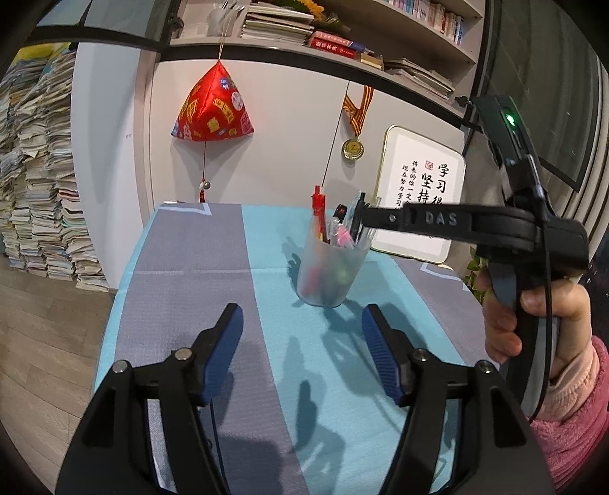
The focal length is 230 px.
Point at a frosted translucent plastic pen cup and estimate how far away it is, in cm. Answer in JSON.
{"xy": [328, 270], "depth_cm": 25.0}
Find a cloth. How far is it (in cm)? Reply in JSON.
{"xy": [305, 416], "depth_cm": 17.2}
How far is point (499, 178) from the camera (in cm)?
61.3
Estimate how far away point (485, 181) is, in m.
0.679
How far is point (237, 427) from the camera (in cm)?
15.0
